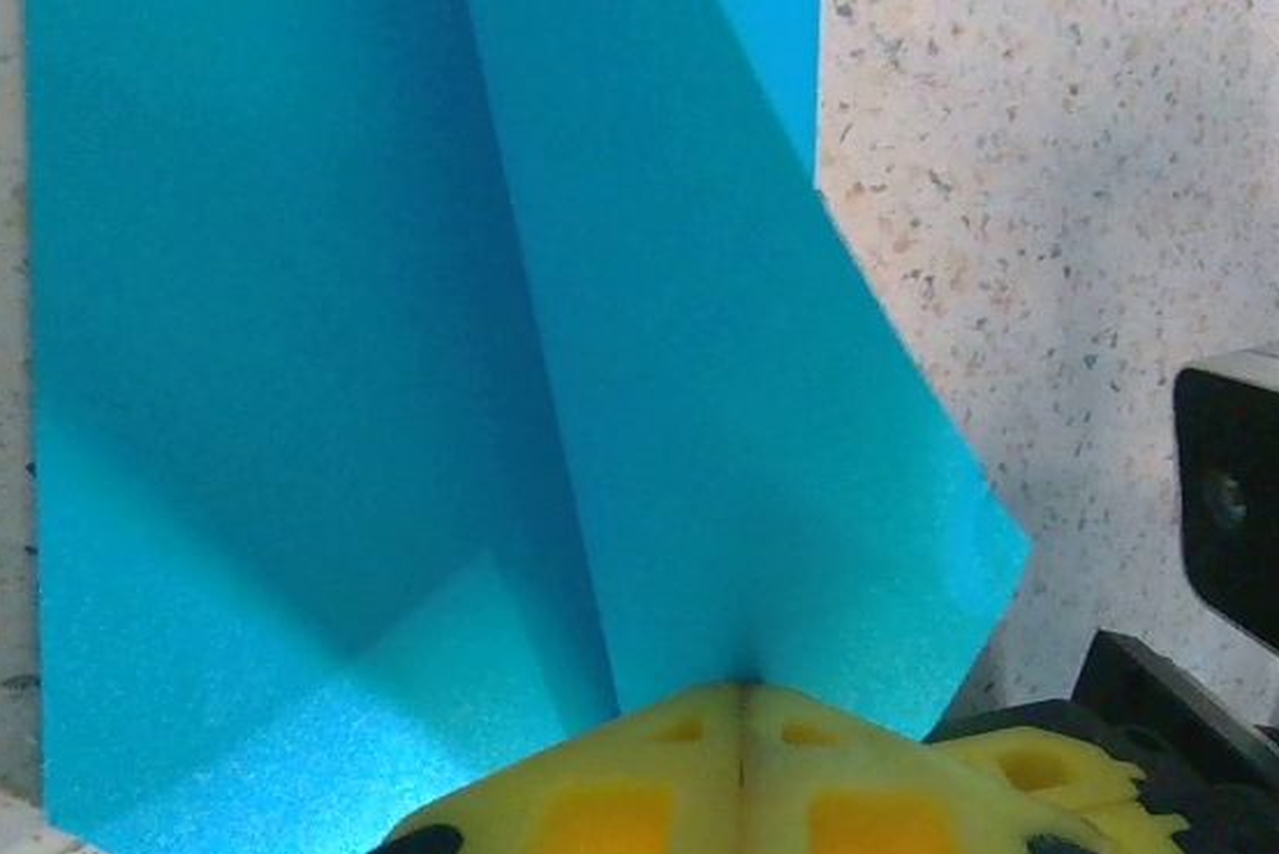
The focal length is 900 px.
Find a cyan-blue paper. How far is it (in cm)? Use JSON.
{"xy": [484, 408], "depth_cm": 10.4}
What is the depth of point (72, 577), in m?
0.08
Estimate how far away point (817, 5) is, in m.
0.13
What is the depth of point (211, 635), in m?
0.09
